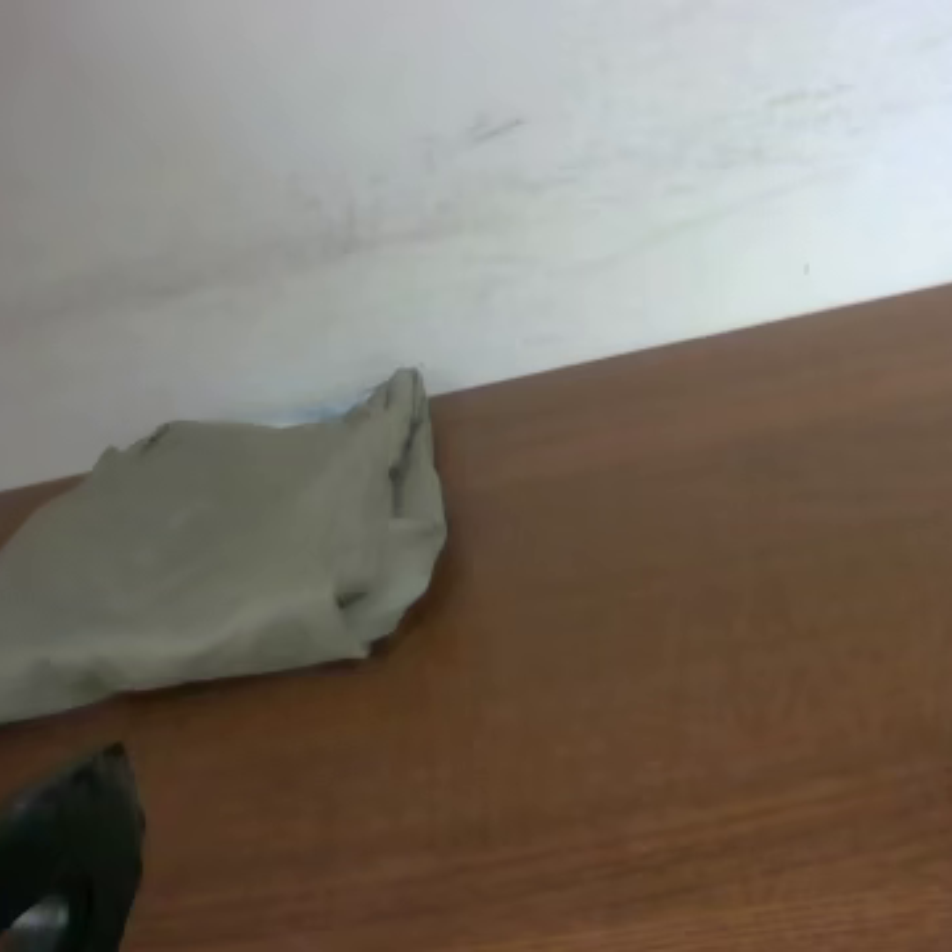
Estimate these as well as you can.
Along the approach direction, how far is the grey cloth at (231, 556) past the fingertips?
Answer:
12.9 in.
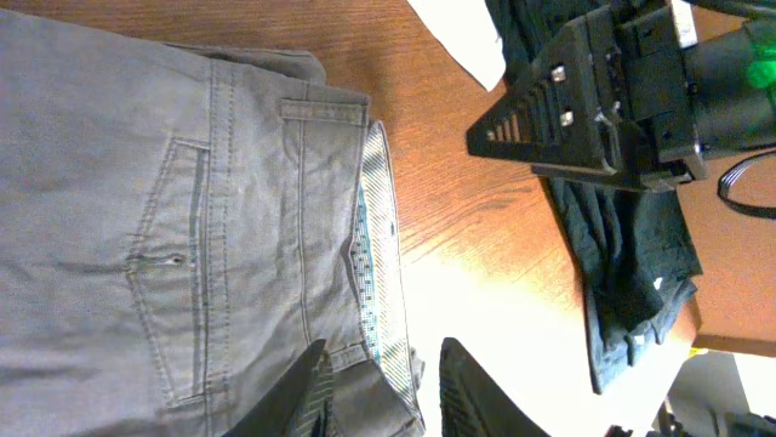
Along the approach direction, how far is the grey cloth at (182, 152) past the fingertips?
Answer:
5.2 in.
